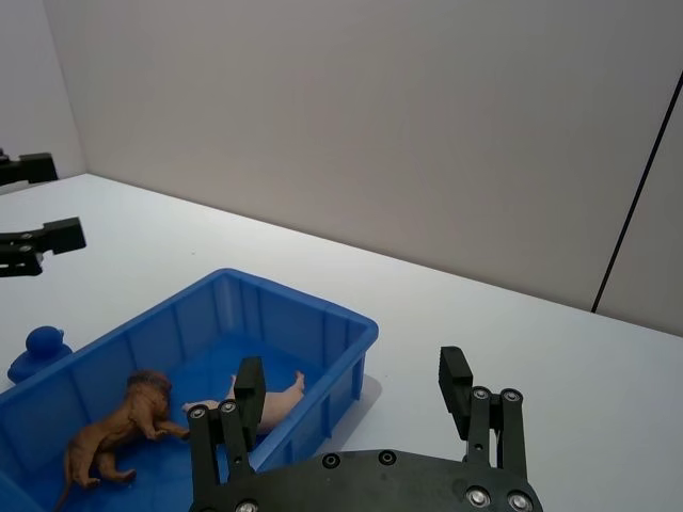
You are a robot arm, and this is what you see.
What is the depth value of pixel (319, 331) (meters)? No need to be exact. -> around 0.38 metres
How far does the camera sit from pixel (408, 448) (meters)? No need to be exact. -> around 0.33 metres
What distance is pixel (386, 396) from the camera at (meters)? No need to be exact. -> around 0.37 metres
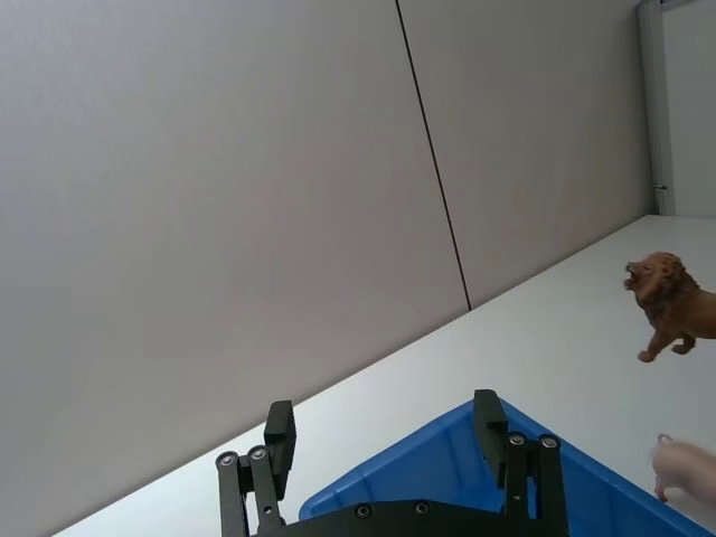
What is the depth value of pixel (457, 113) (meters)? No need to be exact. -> around 0.59 metres
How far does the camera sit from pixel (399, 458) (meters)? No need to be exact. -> around 0.31 metres
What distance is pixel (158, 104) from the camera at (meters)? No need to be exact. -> around 0.44 metres
